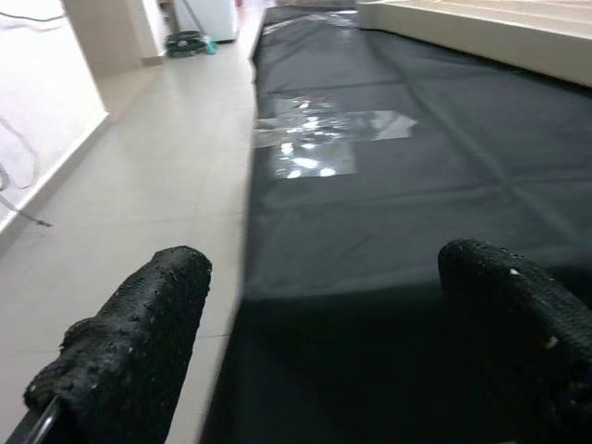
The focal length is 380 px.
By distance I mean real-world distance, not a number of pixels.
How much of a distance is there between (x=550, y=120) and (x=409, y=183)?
143 mm

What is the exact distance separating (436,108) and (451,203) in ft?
0.472

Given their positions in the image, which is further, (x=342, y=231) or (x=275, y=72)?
(x=275, y=72)

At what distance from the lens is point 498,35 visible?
0.377 meters

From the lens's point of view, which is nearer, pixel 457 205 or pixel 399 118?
pixel 457 205

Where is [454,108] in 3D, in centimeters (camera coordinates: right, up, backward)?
(14.0, 10.2, -33.7)

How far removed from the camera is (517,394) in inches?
2.77

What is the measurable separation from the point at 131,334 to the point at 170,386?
17mm

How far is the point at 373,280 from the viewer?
7.49 inches

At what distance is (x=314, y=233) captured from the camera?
22.5 cm

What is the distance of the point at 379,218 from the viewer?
0.229m

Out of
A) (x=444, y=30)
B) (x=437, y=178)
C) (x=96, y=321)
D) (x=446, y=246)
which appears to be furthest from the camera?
(x=444, y=30)

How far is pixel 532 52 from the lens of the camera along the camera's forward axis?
352 millimetres

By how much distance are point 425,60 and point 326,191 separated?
277 millimetres

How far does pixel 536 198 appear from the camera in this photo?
227mm

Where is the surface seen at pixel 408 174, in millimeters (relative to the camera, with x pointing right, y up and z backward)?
(77, 34, -264)

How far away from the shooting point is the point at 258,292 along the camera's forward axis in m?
0.196

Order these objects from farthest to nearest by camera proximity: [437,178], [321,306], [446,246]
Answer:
[437,178]
[321,306]
[446,246]

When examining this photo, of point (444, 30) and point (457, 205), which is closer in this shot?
point (457, 205)

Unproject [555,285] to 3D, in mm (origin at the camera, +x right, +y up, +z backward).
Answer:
(49, -12, -72)

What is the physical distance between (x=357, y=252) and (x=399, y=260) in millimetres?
23

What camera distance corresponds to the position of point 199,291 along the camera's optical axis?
0.092 metres

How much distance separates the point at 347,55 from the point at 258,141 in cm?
23.7
